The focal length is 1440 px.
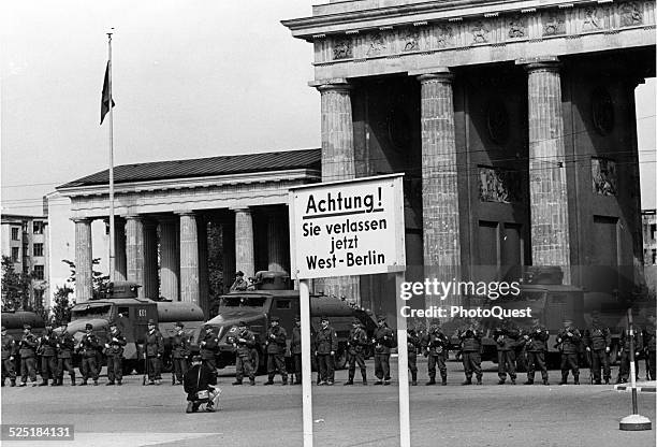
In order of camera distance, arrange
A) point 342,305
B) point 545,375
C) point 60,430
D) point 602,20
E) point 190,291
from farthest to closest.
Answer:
point 190,291 > point 602,20 > point 342,305 > point 545,375 > point 60,430

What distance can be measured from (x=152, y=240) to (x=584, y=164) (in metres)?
26.3

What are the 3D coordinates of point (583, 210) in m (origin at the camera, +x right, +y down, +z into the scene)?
(10.37, -0.55, 58.44)

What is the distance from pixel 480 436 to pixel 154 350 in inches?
763

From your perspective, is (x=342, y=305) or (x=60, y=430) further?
(x=342, y=305)

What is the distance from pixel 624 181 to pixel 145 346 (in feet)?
101

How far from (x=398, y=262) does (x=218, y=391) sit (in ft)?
50.0

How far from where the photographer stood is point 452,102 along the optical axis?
5959 centimetres

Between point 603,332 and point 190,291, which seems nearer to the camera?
point 603,332

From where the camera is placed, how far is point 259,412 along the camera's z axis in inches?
981

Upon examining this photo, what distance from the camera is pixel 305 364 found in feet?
37.9

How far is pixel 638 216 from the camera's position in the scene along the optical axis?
63562mm

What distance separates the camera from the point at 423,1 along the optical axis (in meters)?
58.4

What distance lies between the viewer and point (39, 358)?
40.0 metres

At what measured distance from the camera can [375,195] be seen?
35.8 feet

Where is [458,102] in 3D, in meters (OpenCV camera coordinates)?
(5.51, -5.10, 60.66)

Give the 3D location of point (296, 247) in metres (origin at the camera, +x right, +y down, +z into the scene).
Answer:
(-0.25, 0.19, 11.39)

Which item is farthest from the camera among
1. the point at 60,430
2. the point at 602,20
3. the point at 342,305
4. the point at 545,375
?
the point at 602,20

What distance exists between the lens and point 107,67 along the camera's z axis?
5544 centimetres

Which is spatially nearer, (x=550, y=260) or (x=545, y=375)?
(x=545, y=375)

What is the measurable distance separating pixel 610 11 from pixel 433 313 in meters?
22.0

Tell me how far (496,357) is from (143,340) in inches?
481

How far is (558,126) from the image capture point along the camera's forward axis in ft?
187
